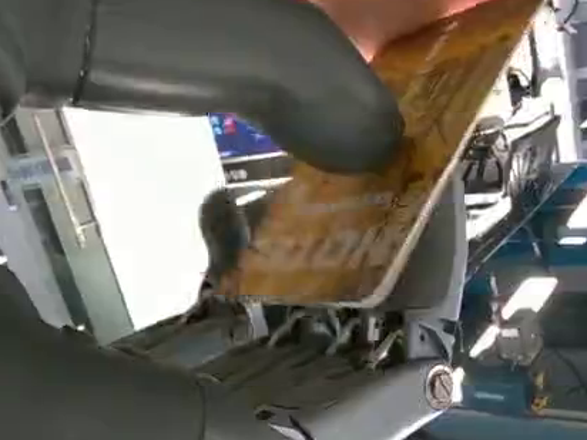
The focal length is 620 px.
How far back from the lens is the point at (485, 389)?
roughly 82.2 in
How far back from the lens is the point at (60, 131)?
roughly 129.2 in
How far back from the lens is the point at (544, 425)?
roughly 83.5 in
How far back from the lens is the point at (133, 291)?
roughly 134.5 in
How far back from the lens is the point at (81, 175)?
roughly 129.5 in
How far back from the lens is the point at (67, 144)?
roughly 129.3 in
